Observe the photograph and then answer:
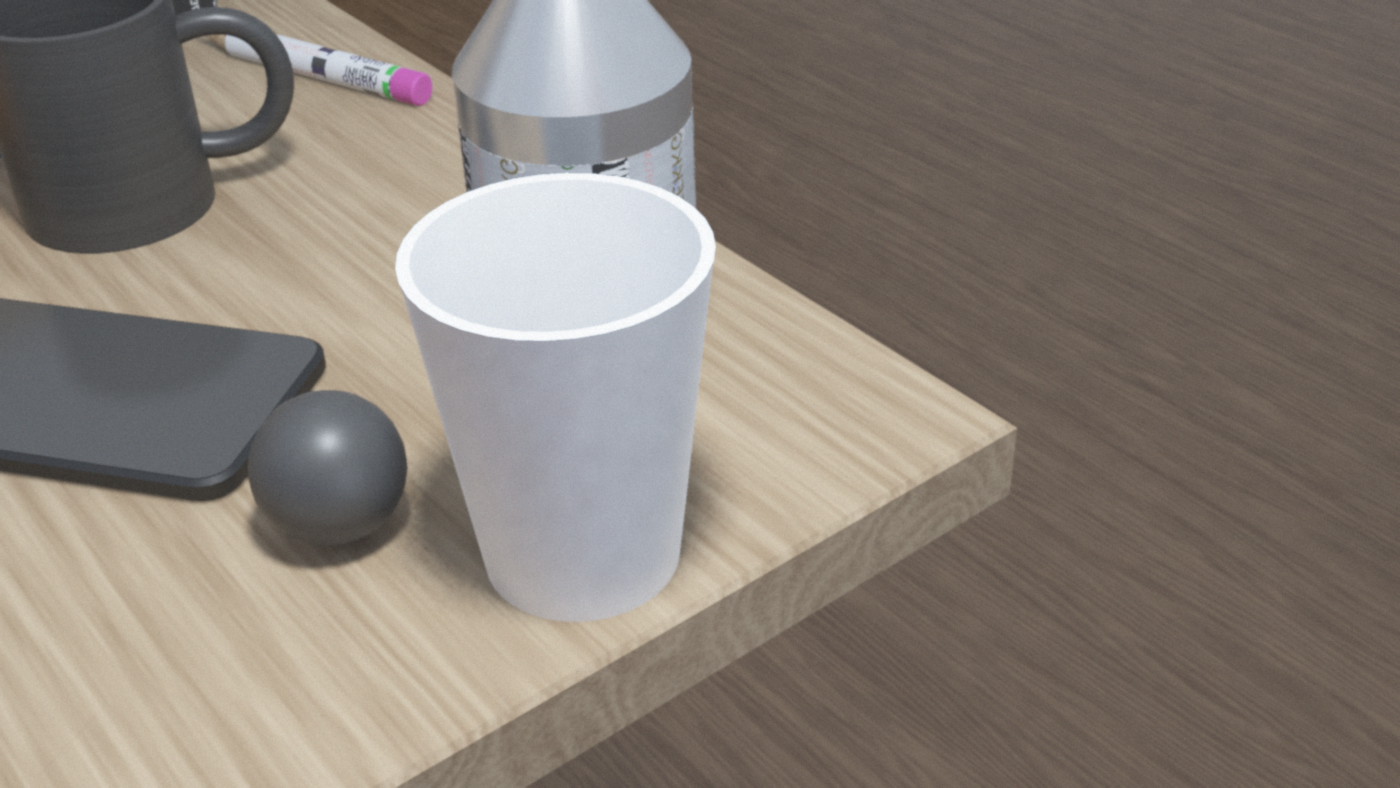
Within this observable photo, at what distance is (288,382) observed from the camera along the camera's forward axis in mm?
500

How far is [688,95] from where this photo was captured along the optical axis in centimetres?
45.8

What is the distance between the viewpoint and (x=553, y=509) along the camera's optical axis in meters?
0.395

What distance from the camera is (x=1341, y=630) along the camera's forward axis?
1.574 meters

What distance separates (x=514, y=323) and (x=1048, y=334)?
163.5cm

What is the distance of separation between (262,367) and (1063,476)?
1378 millimetres

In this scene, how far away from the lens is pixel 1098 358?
1951 millimetres

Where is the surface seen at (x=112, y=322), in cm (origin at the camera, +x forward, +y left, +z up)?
(53.0, 19.2, 2.3)

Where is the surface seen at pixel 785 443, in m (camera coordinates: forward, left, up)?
(0.483, -0.026, -0.015)

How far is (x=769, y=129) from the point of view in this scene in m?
2.453

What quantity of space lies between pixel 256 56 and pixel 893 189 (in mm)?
1668

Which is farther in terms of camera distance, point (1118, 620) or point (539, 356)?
point (1118, 620)

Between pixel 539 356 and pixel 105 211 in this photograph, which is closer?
pixel 539 356

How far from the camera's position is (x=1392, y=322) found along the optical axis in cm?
199.8

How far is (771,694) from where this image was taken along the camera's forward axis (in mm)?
1524

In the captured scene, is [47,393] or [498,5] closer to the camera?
[498,5]

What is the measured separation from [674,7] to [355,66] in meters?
2.229
